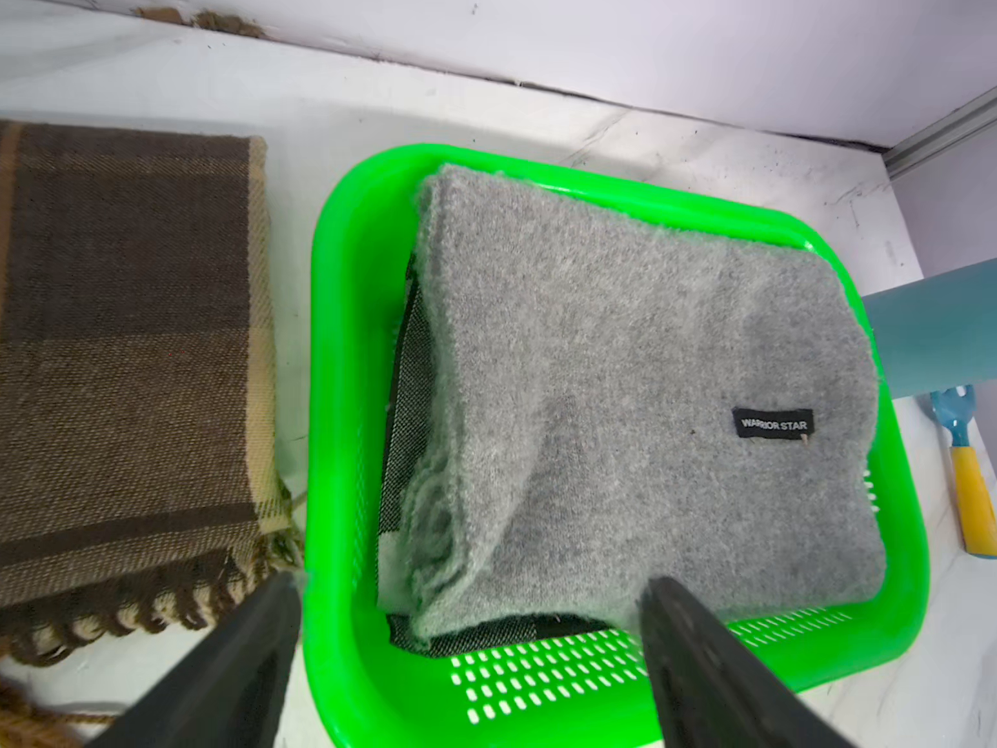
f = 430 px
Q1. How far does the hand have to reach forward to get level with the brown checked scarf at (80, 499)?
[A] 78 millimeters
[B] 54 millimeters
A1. [A]

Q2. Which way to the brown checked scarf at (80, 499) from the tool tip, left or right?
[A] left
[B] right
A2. [A]

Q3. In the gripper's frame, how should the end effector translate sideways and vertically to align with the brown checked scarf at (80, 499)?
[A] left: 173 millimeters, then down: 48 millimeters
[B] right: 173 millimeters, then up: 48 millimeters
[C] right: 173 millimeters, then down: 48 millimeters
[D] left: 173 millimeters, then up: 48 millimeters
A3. [A]

